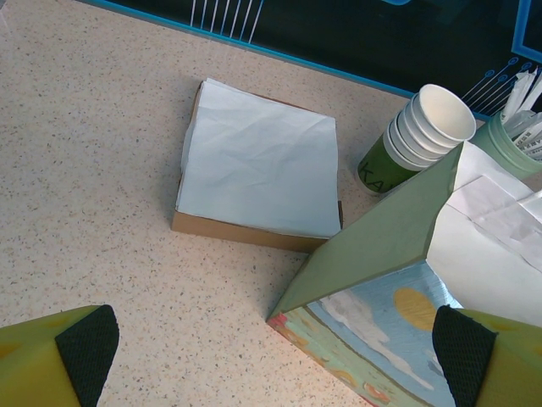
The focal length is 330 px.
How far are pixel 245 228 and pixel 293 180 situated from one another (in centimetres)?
9.5

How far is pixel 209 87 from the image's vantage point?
44.9 centimetres

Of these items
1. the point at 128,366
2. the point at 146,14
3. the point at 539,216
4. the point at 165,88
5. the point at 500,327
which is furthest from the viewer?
the point at 146,14

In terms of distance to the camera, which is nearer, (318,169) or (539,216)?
(539,216)

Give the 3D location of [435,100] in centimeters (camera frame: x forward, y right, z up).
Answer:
(43.5, 21.9, 13.6)

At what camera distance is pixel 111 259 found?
1.216ft

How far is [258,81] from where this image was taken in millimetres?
577

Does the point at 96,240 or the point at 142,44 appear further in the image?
the point at 142,44

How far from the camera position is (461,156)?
22.2 cm

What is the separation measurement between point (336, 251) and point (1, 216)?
36.0 cm

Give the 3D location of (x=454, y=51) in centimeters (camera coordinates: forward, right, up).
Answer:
(64.9, 36.5, 30.2)

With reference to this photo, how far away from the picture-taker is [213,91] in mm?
448

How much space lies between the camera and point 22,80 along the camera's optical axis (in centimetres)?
43.3

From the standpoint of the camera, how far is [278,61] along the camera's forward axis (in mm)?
619

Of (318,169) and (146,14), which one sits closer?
(318,169)

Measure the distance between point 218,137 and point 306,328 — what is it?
9.87 inches

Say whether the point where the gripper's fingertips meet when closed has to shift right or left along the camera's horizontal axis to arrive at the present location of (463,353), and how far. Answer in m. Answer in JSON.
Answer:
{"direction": "right", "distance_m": 0.045}

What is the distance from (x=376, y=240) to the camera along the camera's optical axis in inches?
9.71

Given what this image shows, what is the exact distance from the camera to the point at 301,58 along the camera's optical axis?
657 mm

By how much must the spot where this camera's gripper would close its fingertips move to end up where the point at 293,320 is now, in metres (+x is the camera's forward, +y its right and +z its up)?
(0.242, 0.022, -0.085)

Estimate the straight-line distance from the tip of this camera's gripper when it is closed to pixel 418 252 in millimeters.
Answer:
117

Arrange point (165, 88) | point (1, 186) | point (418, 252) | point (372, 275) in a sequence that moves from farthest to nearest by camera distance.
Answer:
point (165, 88)
point (1, 186)
point (372, 275)
point (418, 252)

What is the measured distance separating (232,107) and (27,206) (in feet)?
0.893

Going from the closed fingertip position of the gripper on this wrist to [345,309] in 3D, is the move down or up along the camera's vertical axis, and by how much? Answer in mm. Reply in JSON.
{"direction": "down", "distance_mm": 46}

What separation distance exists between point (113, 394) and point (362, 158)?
17.77 inches

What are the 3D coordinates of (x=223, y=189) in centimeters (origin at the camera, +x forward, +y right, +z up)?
(39.0, -5.6, 1.6)

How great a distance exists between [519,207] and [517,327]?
0.696ft
